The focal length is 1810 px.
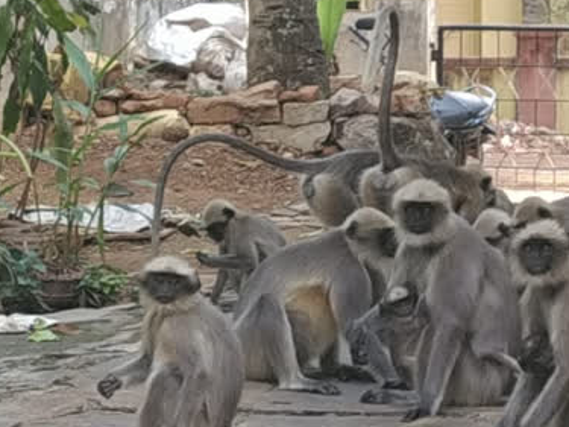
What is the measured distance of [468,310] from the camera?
6.19 meters

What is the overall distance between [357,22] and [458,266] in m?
9.29

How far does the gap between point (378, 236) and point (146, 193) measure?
16.8 feet

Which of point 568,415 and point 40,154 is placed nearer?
point 568,415

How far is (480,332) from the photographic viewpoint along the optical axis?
6299 mm

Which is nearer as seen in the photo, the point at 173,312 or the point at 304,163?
the point at 173,312

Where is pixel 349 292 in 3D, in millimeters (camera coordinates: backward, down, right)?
(-6908, 301, 249)

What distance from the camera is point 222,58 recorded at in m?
14.7

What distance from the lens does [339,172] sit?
8.76 metres

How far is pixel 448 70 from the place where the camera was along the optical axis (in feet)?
63.0

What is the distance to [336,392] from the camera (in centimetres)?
677

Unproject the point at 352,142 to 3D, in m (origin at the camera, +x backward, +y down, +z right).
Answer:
(-12.71, -0.50, 0.48)

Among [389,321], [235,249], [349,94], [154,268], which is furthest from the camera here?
[349,94]

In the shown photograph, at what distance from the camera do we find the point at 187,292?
18.3 feet

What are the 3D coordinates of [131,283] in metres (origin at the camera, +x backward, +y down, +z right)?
(-9.37, 0.36, -0.79)

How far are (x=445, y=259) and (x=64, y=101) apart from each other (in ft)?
12.6

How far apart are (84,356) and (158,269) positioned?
85.0 inches

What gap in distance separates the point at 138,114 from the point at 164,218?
245 centimetres

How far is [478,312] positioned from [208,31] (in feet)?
30.0

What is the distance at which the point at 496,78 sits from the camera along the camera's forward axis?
20.1m

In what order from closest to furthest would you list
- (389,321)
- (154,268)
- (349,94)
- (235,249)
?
(154,268) < (389,321) < (235,249) < (349,94)

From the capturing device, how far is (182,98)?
13.3m

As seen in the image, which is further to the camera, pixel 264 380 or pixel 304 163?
pixel 304 163
